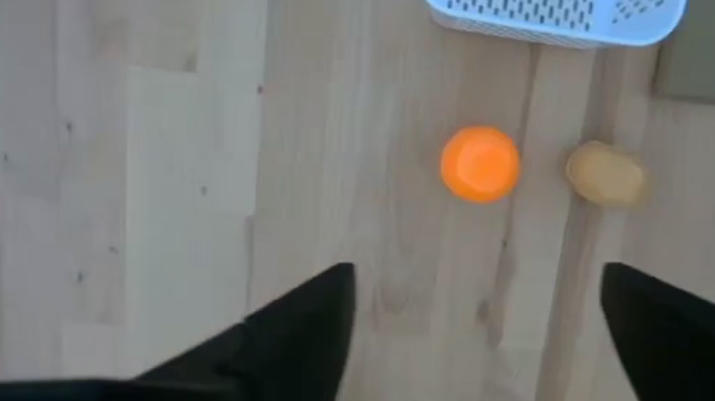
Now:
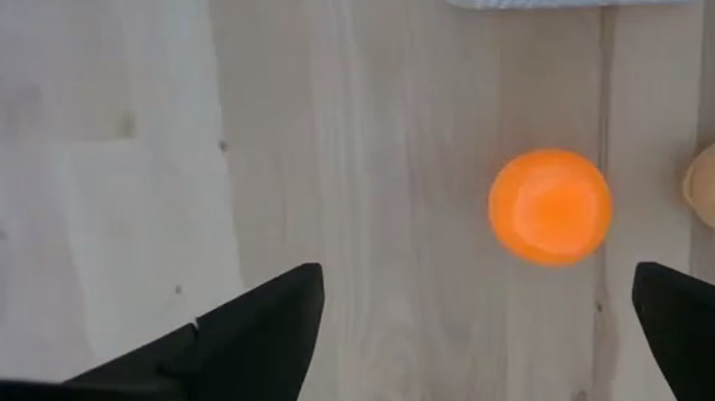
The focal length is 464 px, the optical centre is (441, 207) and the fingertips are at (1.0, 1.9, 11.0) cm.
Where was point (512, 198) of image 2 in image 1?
[459, 151]
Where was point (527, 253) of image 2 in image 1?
[462, 192]
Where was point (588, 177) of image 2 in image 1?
[508, 146]
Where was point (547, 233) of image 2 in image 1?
[478, 175]
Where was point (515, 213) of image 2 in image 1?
[459, 161]
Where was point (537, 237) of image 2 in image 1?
[471, 178]
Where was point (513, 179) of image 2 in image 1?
[461, 140]
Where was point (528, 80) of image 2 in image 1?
[480, 81]
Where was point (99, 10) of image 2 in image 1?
out of view
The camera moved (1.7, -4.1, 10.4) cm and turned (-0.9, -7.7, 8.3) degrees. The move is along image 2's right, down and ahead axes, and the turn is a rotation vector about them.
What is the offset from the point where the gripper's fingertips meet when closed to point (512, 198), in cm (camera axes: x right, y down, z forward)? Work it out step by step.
Match in image 1: (459, 151)
Lens distortion: small
Without the rotation = (459, 151) rotated by (0.9, 7.7, -8.3) degrees = (513, 136)
Disparity in y = 136 − 198 = -62 px
Pixels from centre = 136 − 207 = -71 px
Depth = (focal length × move down − pixels from centre × move ahead) ÷ disparity = (464 × (-4.1) − (-71) × 10.4) ÷ (-62) = (-1902.4 − (-738.4)) ÷ (-62) = -1164 ÷ (-62) = 18.8 cm
Right of the camera = (x − centre x) × depth ÷ focal length = (512 − 441) × 18.8 ÷ 464 = 2.9 cm
Down from the camera = (y − centre y) × depth ÷ focal length = (198 − 207) × 18.8 ÷ 464 = -0.4 cm
Offset = (right, down, depth) − fingertips = (2.9, -0.4, 18.8) − (1.0, 1.9, 11.0) = (1.9, -2.3, 7.8) cm
Would the fingertips close on that exact spot? no
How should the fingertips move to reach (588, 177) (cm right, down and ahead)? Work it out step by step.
Match in image 1: (508, 146)
Lens distortion: small
Without the rotation = (508, 146) rotated by (0.9, 7.7, -8.3) degrees = (563, 123)
Disparity in y = 123 − 177 = -54 px
Pixels from centre = 123 − 207 = -84 px
Depth = (focal length × move down − pixels from centre × move ahead) ÷ disparity = (464 × (-4.1) − (-84) × 10.4) ÷ (-54) = (-1902.4 − (-873.6)) ÷ (-54) = -1028.8 ÷ (-54) = 19.1 cm
Right of the camera = (x − centre x) × depth ÷ focal length = (588 − 441) × 19.1 ÷ 464 = 6.1 cm
Down from the camera = (y − centre y) × depth ÷ focal length = (177 − 207) × 19.1 ÷ 464 = -1.2 cm
Offset = (right, down, depth) − fingertips = (6.1, -1.2, 19.1) − (1.0, 1.9, 11.0) = (5.1, -3.1, 8.1) cm
Would the fingertips close on that exact spot? no
